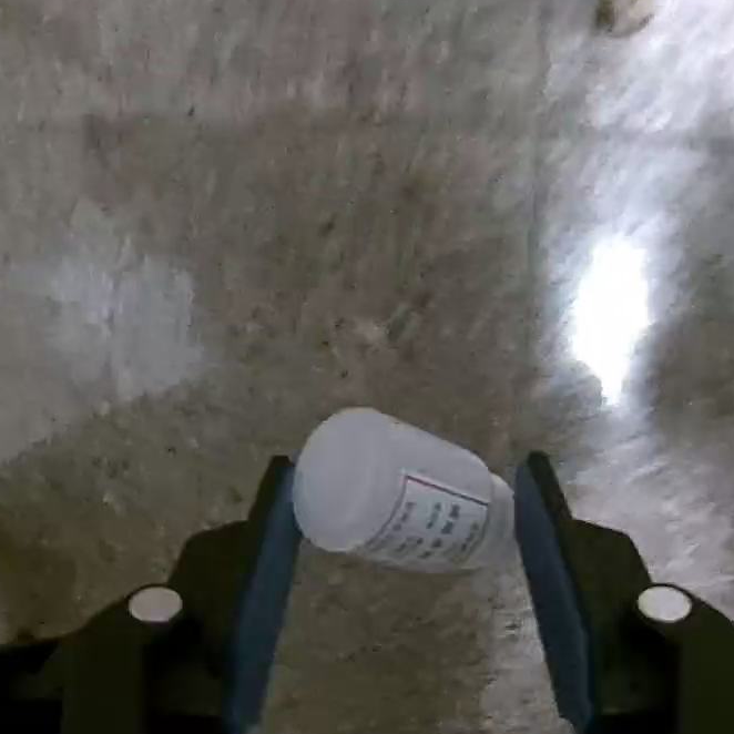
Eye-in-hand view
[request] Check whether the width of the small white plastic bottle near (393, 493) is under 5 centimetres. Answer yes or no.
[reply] yes
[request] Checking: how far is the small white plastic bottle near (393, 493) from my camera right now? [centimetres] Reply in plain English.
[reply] The distance between the lens and the small white plastic bottle near (393, 493) is 11 centimetres.
